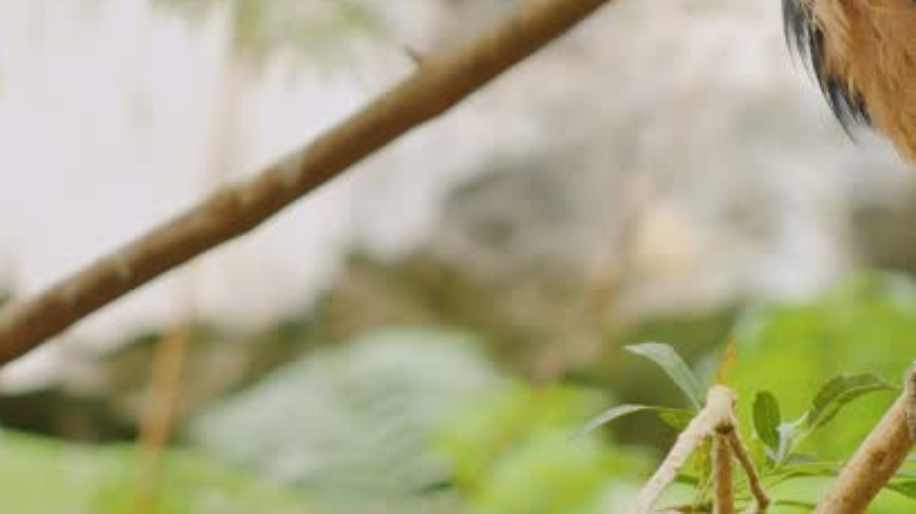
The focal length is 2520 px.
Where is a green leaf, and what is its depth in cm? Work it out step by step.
Position in the image: (634, 409)
Endpoints: (573, 436), (692, 414)
Span in pixels = sqrt((692 - 573)^2 + (436 - 414)^2) = 121 px
Real span: about 4.5 cm
Depth = focal length * real span / span in pixels = 2520 * 4.5 / 121 = 93.7 cm
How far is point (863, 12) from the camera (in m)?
1.155
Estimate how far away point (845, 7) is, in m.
1.158
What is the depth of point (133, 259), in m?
1.245
